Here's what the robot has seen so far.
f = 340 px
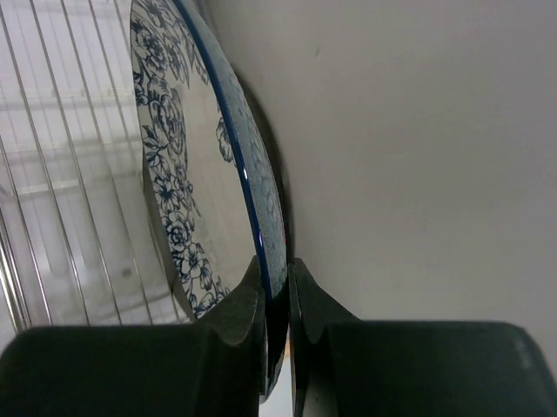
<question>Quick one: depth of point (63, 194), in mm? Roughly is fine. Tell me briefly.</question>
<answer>Maybe 337 mm.</answer>
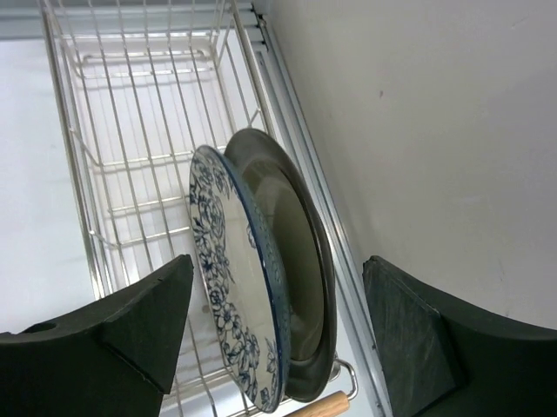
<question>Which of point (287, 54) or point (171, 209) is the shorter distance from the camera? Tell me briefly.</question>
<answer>Should be point (171, 209).</answer>
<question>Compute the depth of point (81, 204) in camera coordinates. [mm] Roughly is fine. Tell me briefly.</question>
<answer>Estimated at 278 mm.</answer>
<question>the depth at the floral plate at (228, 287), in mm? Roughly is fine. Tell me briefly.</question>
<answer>341 mm.</answer>
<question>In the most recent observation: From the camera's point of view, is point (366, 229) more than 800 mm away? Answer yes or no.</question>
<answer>No</answer>
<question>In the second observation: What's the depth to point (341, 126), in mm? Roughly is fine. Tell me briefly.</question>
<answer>Roughly 457 mm.</answer>
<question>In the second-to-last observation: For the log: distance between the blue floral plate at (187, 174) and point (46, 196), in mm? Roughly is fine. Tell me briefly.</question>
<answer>I get 193 mm.</answer>
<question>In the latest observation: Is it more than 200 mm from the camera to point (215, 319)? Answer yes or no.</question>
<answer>Yes</answer>
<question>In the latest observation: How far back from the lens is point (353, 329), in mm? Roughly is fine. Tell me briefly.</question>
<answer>Roughly 462 mm from the viewpoint.</answer>
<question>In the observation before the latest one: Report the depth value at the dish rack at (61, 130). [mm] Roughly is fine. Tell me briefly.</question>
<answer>Estimated at 347 mm.</answer>
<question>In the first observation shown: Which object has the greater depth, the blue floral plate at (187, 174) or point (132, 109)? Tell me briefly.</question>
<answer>point (132, 109)</answer>
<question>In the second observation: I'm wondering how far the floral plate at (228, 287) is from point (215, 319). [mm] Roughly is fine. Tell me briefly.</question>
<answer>66 mm</answer>
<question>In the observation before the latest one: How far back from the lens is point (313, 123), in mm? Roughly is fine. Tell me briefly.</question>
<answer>Its depth is about 413 mm.</answer>
